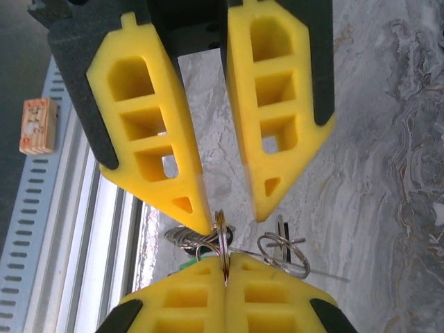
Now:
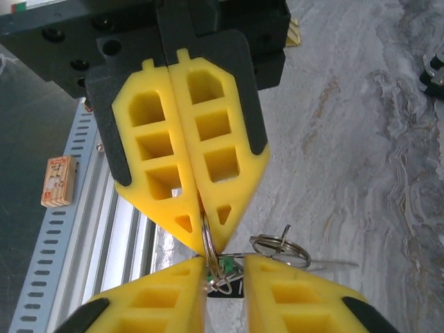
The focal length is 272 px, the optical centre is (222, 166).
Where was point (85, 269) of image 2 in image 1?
[72, 220]
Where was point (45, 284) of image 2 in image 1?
[30, 233]
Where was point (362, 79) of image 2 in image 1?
[379, 29]
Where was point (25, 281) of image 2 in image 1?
[8, 231]
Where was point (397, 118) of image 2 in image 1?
[410, 77]
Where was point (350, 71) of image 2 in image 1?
[367, 18]
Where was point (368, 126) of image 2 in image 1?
[378, 84]
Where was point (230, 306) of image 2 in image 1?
hidden
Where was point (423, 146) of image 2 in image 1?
[433, 109]
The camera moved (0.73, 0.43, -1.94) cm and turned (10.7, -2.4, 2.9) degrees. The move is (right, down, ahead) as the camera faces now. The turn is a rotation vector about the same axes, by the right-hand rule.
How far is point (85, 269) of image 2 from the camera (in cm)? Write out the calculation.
Match in image 1: (72, 220)
Lens distortion: small
Corrected for the turn = (72, 220) rotated by (-10.7, 2.4, -2.9) degrees = (83, 281)
Parallax in y = 281 - 269 = 12 px
Pixels from centre = 281 - 166 = 115 px
Depth = (focal length * move down - pixels from centre * move ahead) / parallax = (272 * 0.43 - 115 * (-1.94)) / 12 = (116.96 - (-223.1)) / 12 = 340.06 / 12 = 28.3 cm
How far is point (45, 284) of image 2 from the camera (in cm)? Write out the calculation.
Match in image 1: (30, 233)
Lens distortion: small
Corrected for the turn = (30, 233) rotated by (-10.7, 2.4, -2.9) degrees = (39, 297)
Parallax in y = 297 - 284 = 13 px
Pixels from centre = 297 - 166 = 131 px
Depth = (focal length * move down - pixels from centre * move ahead) / parallax = (272 * 0.43 - 131 * (-1.94)) / 13 = (116.96 - (-254.14)) / 13 = 371.1 / 13 = 28.5 cm
